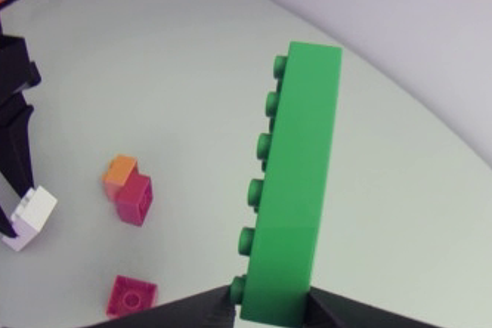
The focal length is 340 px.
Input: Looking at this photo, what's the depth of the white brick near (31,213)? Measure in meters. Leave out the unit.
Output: 0.195
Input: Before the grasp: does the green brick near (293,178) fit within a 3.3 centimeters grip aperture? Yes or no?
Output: yes
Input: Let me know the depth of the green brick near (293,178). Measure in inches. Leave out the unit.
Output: 4.8
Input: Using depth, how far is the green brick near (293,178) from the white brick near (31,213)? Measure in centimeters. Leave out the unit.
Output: 19.4
